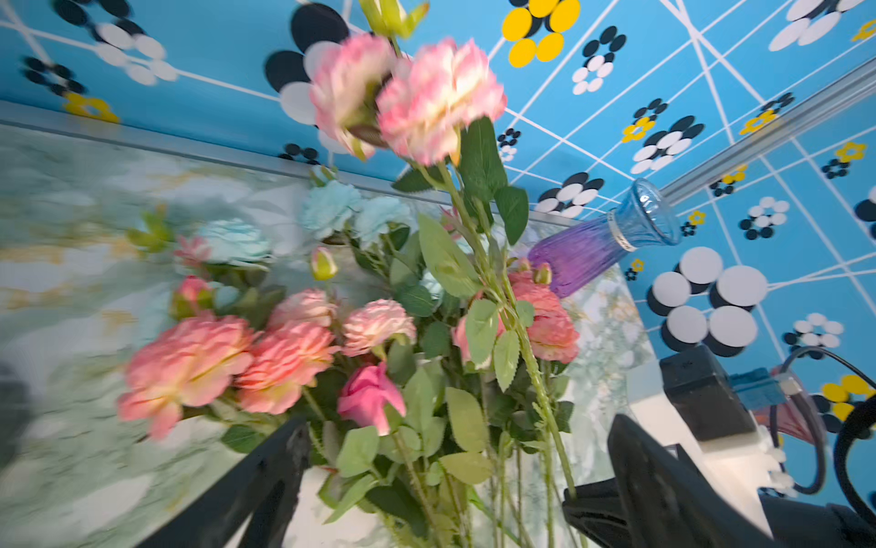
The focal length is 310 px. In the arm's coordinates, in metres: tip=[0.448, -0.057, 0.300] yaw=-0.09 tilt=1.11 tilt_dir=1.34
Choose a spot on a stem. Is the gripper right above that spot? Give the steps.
Stem: pixel (397, 438)
Going straight down, the gripper lands at: (388, 471)
Offset right in the image ~ 0.003 m
Offset up in the image ~ 0.020 m
Image right, in the arm's axes = (cos(yaw), sin(yaw)) = (cos(-0.09), sin(-0.09)) = (0.996, -0.090)
Image up, in the arm's axes = (-sin(yaw), cos(yaw)) = (0.090, 0.996)
Move = offset right * image right + offset up * image up = 0.003 * (0.996, -0.090) + 0.020 * (0.090, 0.996) = (0.005, 0.020) m
New position = tip + move = (0.448, -0.057) + (0.005, 0.020) = (0.453, -0.037) m
Length of the move = sqrt(0.005**2 + 0.020**2) = 0.021 m
Lined up (within 0.02 m)? 0.021 >= 0.02, so no
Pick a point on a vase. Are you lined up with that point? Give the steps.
Vase: pixel (579, 252)
Going straight down, the gripper lands at: (388, 471)
Offset right in the image ~ 0.268 m
Offset up in the image ~ 0.273 m
Image right, in the arm's axes = (cos(yaw), sin(yaw)) = (cos(-0.09), sin(-0.09)) = (0.996, -0.090)
Image up, in the arm's axes = (-sin(yaw), cos(yaw)) = (0.090, 0.996)
Move = offset right * image right + offset up * image up = 0.268 * (0.996, -0.090) + 0.273 * (0.090, 0.996) = (0.291, 0.248) m
New position = tip + move = (0.448, -0.057) + (0.291, 0.248) = (0.739, 0.191) m
Length of the move = sqrt(0.291**2 + 0.248**2) = 0.382 m
Lined up (within 0.02 m)? 0.382 >= 0.02, so no
